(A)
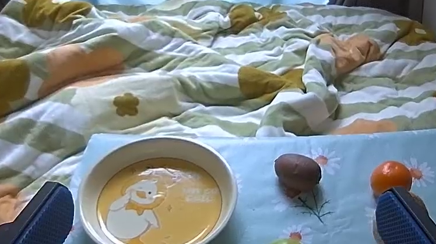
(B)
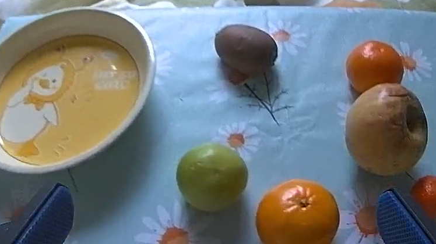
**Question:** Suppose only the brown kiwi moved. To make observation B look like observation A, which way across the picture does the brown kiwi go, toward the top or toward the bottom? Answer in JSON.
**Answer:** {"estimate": "toward the bottom"}

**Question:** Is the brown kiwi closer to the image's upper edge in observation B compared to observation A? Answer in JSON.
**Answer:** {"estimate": "yes"}

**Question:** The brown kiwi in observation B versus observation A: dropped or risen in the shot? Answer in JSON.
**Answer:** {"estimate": "risen"}

